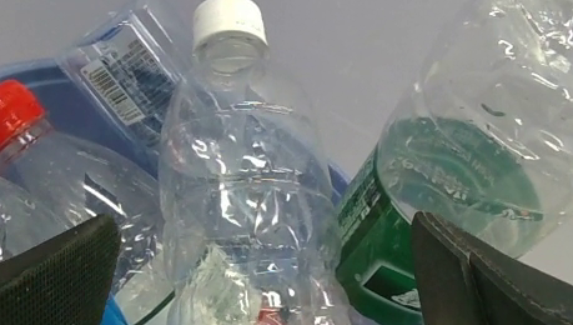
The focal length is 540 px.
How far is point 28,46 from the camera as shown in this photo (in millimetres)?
430

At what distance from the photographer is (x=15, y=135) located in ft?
0.643

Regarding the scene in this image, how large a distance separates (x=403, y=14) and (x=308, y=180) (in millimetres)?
236

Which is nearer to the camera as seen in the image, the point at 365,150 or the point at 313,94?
the point at 313,94

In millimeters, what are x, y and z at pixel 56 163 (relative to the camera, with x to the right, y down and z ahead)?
(-88, 0, 208)

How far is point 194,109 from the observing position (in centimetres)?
19.5

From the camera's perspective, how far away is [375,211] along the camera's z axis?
0.606 ft

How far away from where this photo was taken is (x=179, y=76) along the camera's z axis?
0.234 m

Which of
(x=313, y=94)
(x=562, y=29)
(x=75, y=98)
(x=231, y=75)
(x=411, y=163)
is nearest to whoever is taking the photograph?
(x=562, y=29)

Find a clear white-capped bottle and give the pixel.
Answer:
[236, 150]

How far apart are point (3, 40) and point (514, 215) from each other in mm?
413

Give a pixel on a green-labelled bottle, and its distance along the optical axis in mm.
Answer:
(455, 188), 166 mm

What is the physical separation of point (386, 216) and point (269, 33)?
0.257 m

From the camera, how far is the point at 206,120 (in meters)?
0.192

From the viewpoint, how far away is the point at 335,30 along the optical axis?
0.400 meters

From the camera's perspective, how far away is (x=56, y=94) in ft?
0.729

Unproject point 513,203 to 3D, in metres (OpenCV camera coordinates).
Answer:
(0.068, 0.012, 0.160)

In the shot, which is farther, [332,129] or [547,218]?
[332,129]

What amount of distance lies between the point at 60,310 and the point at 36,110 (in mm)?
112
